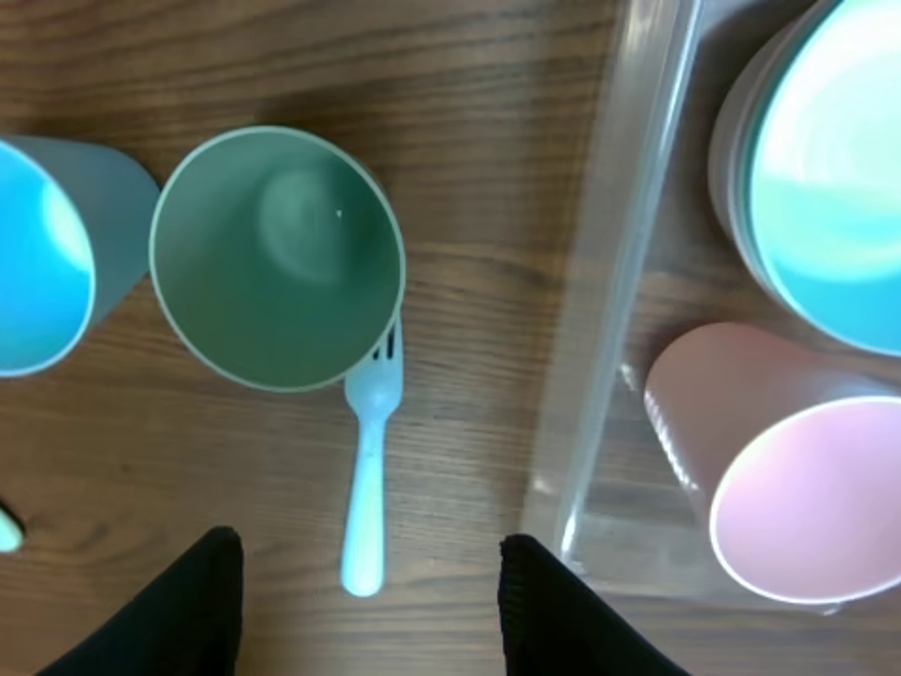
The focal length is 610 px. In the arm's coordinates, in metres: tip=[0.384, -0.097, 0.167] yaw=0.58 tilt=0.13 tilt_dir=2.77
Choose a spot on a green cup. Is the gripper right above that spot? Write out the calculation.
Green cup: pixel (280, 260)
Going straight down, the gripper lands at: (406, 277)
Gap right in the picture ≈ -0.053 m
Gap up in the picture ≈ 0.008 m
Picture right, in the arm's axes = (cos(yaw), sin(yaw)) = (cos(0.58), sin(0.58)) = (0.836, 0.548)
Picture up, in the arm's axes = (-sin(yaw), cos(yaw)) = (-0.548, 0.836)
Move = gap right × picture right + gap up × picture up = -0.053 × (0.836, 0.548) + 0.008 × (-0.548, 0.836) = (-0.049, -0.022) m
New position = tip + move = (0.384, -0.097) + (-0.049, -0.022) = (0.335, -0.119) m
Length of the move = √((-0.049)² + (-0.022)²) = 0.054 m
Lined up (within 0.02 m)? 0.054 ≥ 0.02, so no
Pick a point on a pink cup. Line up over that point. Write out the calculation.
Pink cup: pixel (826, 466)
Going straight down, the gripper lands at: (406, 277)
Gap right in the picture ≈ 0.151 m
Gap up in the picture ≈ -0.049 m
Picture right, in the arm's axes = (cos(yaw), sin(yaw)) = (cos(0.58), sin(0.58)) = (0.836, 0.548)
Picture up, in the arm's axes = (-sin(yaw), cos(yaw)) = (-0.548, 0.836)
Move = gap right × picture right + gap up × picture up = 0.151 × (0.836, 0.548) + (-0.049) × (-0.548, 0.836) = (0.153, 0.042) m
New position = tip + move = (0.384, -0.097) + (0.153, 0.042) = (0.537, -0.055) m
Length of the move = √(0.153² + 0.042²) = 0.159 m
Lined up already (within 0.02 m)? 0.159 ≥ 0.02, so no
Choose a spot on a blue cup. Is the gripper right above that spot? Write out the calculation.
Blue cup: pixel (0, 218)
Going straight down, the gripper lands at: (406, 277)
Gap right in the picture ≈ -0.157 m
Gap up in the picture ≈ 0.028 m
Picture right, in the arm's axes = (cos(yaw), sin(yaw)) = (cos(0.58), sin(0.58)) = (0.836, 0.548)
Picture up, in the arm's axes = (-sin(yaw), cos(yaw)) = (-0.548, 0.836)
Move = gap right × picture right + gap up × picture up = -0.157 × (0.836, 0.548) + 0.028 × (-0.548, 0.836) = (-0.147, -0.063) m
New position = tip + move = (0.384, -0.097) + (-0.147, -0.063) = (0.237, -0.160) m
Length of the move = √((-0.147)² + (-0.063)²) = 0.160 m
Lined up (within 0.02 m)? 0.160 ≥ 0.02, so no
